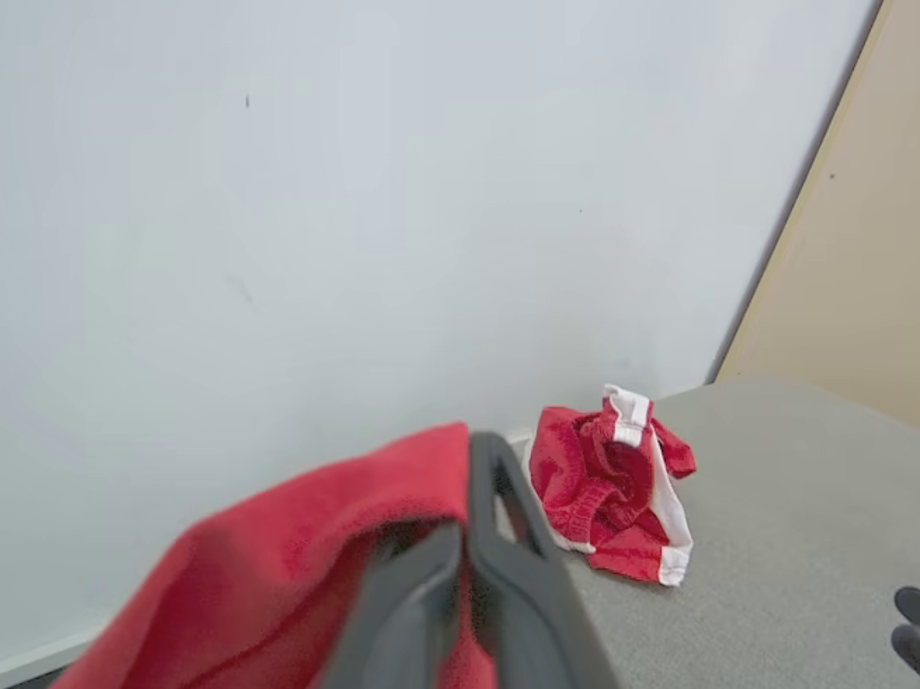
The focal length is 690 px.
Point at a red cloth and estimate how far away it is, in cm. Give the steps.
Position in the image: (604, 498)
Edge pixels: (601, 567), (617, 410)
Size in pixels = √((617 − 601)² + (567 − 410)²) = 158 px
Real size ≈ 12.4 cm
Distance from the camera = focal length × real size / size in pixels = 690 × 12.4 / 158 = 54.2 cm
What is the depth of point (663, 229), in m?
1.173
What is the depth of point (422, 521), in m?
0.086
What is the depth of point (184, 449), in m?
0.678
